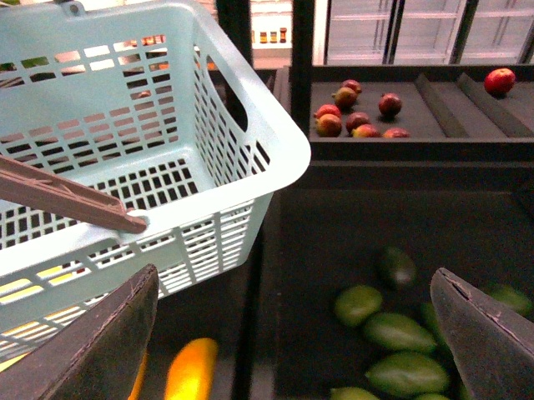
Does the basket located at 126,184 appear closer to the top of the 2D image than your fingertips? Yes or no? Yes.
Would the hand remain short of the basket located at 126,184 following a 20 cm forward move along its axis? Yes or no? Yes.
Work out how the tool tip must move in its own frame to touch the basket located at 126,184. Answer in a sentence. The TCP reaches the basket located at 126,184 after a tool-frame translation of 20 cm to the left, 13 cm down and 32 cm forward.
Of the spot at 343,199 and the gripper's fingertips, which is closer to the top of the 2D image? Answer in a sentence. The spot at 343,199 is nearer the top of the 2D image than the gripper's fingertips.
